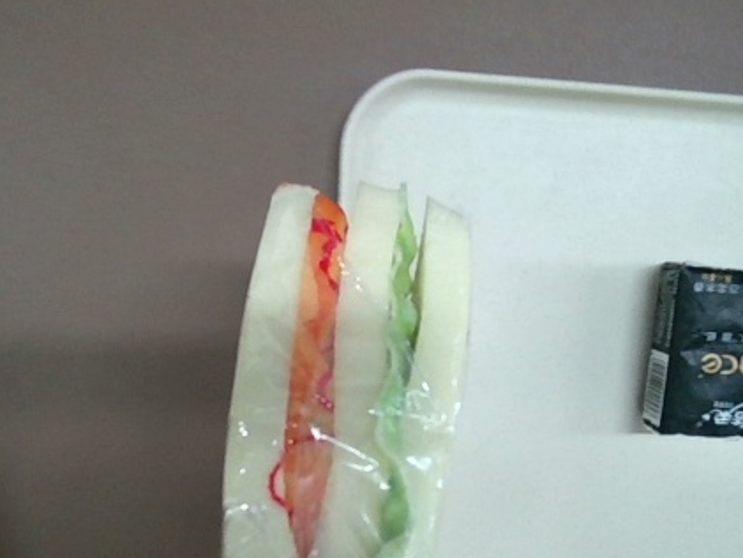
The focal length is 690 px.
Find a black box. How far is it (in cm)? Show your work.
Location: (719, 350)
Opposite edges: (709, 436), (730, 271)
Size in pixels = √((730 - 709)² + (436 - 271)²) = 166 px
Actual size ≈ 7.0 cm
Depth = focal length · actual size / size in pixels = 690 · 7.0 / 166 = 29.1 cm
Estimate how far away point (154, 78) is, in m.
0.283
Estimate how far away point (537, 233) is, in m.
0.302
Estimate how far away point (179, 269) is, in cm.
29.7
